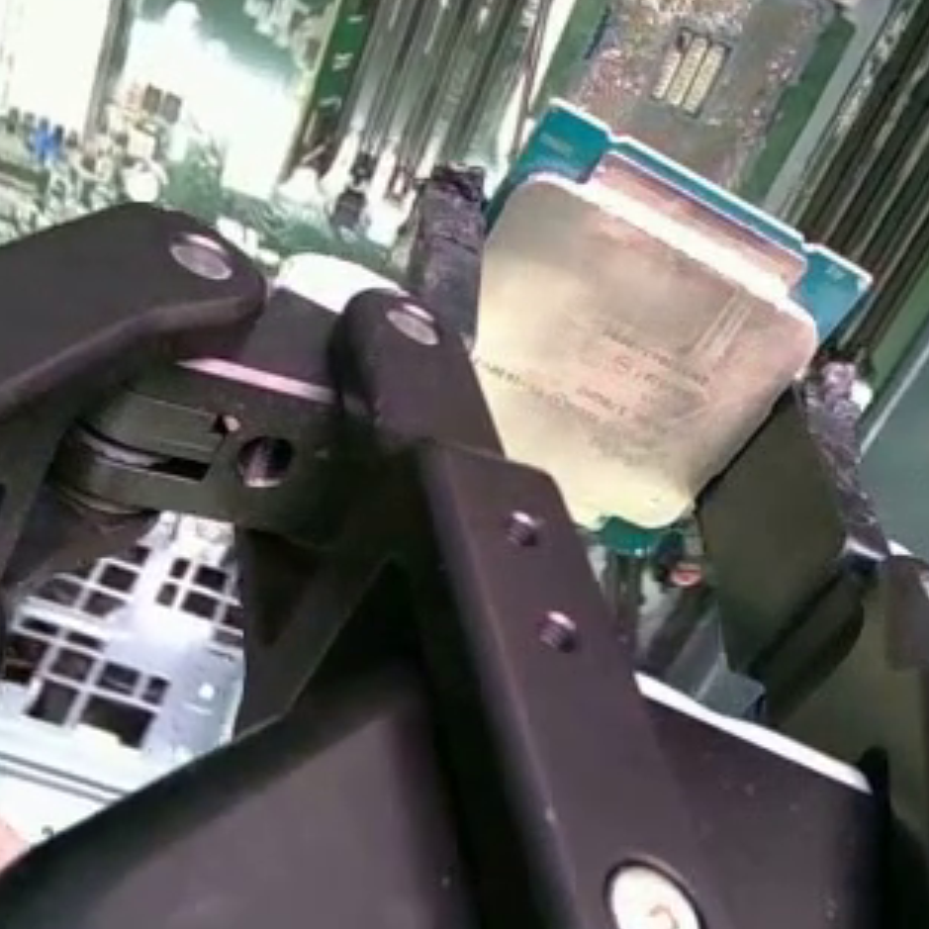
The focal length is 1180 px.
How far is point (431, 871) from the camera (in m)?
0.066
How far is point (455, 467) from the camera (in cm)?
8.9
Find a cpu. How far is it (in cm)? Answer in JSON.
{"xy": [633, 357], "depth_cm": 14.4}
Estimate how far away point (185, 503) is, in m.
0.103
